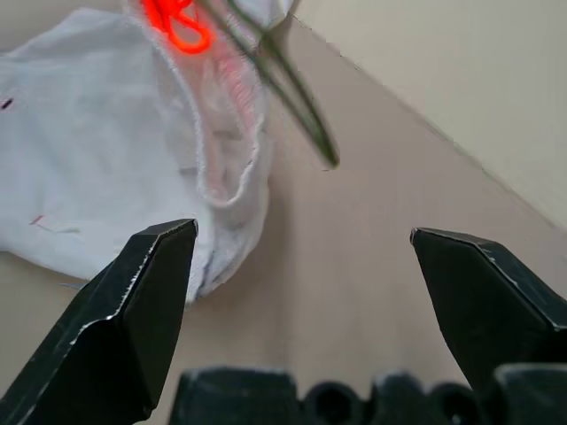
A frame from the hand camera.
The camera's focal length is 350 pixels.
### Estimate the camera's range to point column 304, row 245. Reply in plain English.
Point column 304, row 245 has a depth from the camera of 9.2 in.

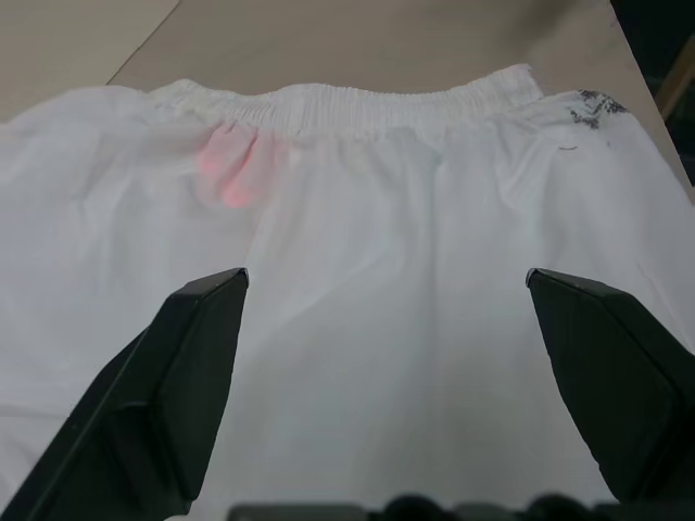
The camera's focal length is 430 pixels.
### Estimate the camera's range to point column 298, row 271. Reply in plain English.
Point column 298, row 271 has a depth from the camera of 7.5 in.

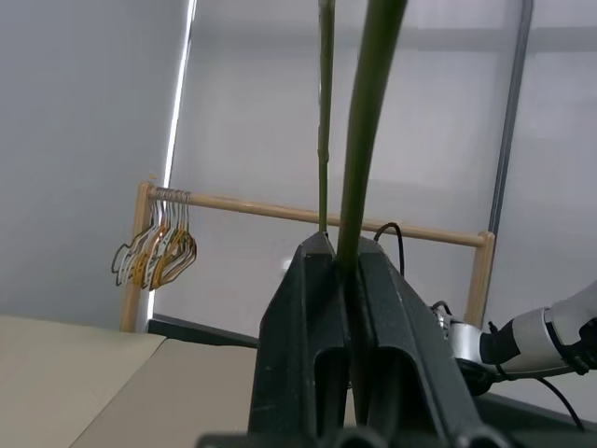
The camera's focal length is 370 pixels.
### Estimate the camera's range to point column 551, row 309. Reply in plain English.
Point column 551, row 309 has a depth from the camera of 16.0 in.

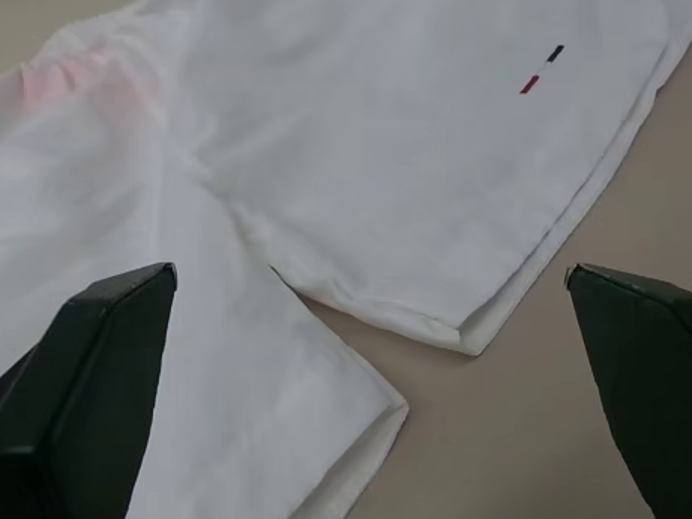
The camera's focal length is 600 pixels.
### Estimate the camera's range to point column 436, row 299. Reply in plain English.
Point column 436, row 299 has a depth from the camera of 8.3 in.

